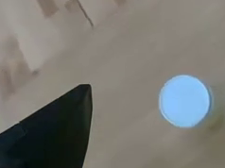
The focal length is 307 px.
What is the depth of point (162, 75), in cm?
22.7
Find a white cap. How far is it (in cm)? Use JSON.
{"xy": [186, 101], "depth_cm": 15.1}
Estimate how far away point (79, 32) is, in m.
0.323
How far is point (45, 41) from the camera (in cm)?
33.7
